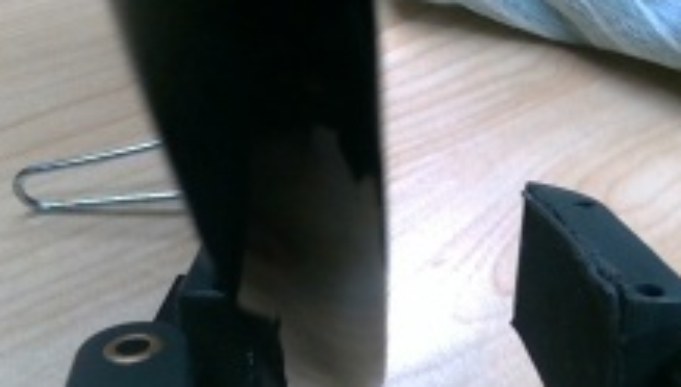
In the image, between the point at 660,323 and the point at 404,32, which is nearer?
the point at 660,323

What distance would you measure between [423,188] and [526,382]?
6.4cm

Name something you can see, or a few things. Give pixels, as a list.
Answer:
- wire stand (95, 182)

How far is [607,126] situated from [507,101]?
34 millimetres

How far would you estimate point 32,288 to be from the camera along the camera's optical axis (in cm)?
15.1

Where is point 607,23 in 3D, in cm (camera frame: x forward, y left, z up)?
(24.5, -9.7, 6.2)

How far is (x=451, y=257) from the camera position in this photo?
0.564ft

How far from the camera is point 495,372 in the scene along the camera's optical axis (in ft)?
0.482

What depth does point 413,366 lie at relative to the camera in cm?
14.6

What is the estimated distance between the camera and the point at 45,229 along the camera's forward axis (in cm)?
16.5

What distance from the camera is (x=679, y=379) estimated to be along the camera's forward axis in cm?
7.2

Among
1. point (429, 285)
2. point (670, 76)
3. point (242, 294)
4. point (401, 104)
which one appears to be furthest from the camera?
point (670, 76)

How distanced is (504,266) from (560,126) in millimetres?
73

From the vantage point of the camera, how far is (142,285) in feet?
0.509

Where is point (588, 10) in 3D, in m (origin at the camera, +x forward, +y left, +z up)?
(0.246, -0.090, 0.067)

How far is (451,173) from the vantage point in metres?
0.198

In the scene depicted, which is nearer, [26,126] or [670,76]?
[26,126]
